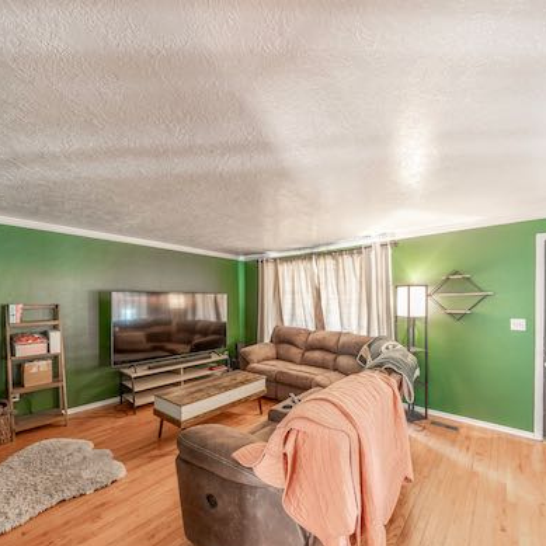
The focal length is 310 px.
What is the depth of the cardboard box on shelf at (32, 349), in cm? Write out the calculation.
Endpoints: (14, 350), (47, 349)
True span ≈ 35.6 cm
Span in pixels = √((47 − 14)² + (350 − 349)²) = 33 px
Depth = focal length × true span ÷ span in pixels = 310 × 35.6 ÷ 33 = 334.4 cm
